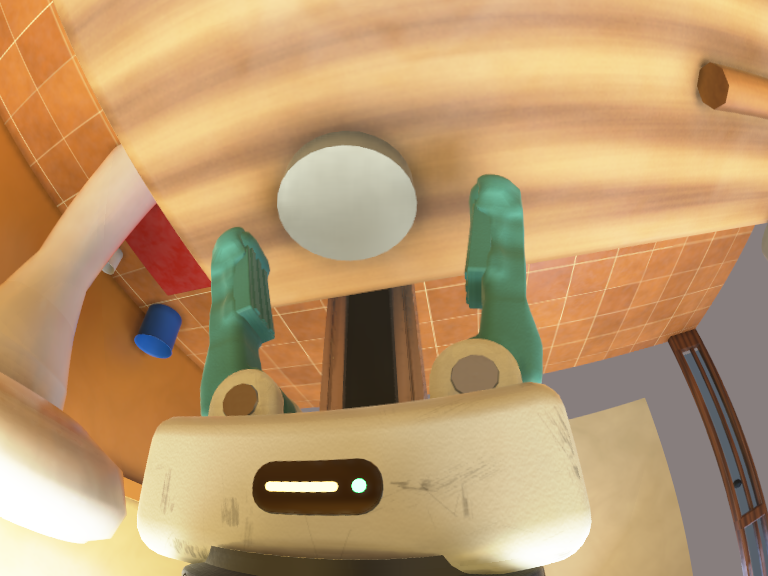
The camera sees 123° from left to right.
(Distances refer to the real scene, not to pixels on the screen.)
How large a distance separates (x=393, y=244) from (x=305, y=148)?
0.055 m

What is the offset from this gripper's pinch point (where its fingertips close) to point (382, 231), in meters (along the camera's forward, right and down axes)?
(0.028, 0.007, -0.001)

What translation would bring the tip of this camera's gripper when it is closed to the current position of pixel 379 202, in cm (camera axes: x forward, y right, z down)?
(1.7, 0.6, -1.1)

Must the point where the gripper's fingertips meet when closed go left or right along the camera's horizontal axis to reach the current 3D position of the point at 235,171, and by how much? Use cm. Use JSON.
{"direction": "left", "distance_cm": 5.5}

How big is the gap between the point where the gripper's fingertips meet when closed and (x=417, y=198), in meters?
0.043

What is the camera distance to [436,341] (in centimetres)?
176.2

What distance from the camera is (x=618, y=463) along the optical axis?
243.9 centimetres

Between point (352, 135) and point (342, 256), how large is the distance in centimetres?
5.4

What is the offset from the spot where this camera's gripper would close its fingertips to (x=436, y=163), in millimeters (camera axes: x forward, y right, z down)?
(20, 29, -29)

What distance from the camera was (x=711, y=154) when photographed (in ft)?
0.415

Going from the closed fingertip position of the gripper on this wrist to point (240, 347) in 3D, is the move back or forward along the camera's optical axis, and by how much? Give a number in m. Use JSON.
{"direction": "back", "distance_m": 0.034}

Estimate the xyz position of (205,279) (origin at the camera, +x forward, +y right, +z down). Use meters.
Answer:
(1.357, -0.736, -0.035)

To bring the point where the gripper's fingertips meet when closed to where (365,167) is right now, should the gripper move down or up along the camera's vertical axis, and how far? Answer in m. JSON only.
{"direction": "up", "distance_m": 0.022}

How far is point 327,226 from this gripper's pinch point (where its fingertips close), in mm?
30

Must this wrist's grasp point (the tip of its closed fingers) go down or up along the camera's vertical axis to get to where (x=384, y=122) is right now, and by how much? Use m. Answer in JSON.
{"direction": "up", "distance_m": 0.041}

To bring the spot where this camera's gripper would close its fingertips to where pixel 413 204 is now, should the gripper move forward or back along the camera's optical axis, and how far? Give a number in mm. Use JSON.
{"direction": "forward", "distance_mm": 19}

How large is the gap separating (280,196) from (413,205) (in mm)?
53

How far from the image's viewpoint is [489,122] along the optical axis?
0.127 metres

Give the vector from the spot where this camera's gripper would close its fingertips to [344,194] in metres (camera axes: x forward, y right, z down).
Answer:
(0.014, -0.008, -0.014)

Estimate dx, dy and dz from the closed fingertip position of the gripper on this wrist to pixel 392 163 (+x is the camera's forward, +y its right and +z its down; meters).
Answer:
(0.005, 0.011, -0.023)
